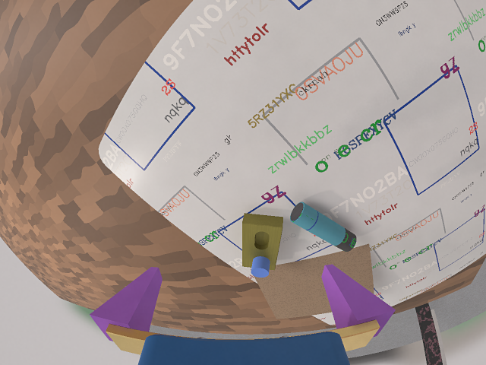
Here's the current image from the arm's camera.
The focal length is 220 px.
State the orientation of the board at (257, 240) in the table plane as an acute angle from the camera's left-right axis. 90 deg
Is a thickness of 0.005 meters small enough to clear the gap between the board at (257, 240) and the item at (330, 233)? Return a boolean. True
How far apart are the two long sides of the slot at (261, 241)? 0.013 meters
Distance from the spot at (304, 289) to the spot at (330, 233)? 0.106 meters
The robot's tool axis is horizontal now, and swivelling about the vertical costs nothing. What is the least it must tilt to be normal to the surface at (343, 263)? 75 deg
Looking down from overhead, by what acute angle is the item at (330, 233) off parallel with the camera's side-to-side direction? 30 deg
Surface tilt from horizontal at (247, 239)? 0 deg
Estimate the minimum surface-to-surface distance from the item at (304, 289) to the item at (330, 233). 0.018 meters
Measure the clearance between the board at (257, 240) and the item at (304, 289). 0.008 meters
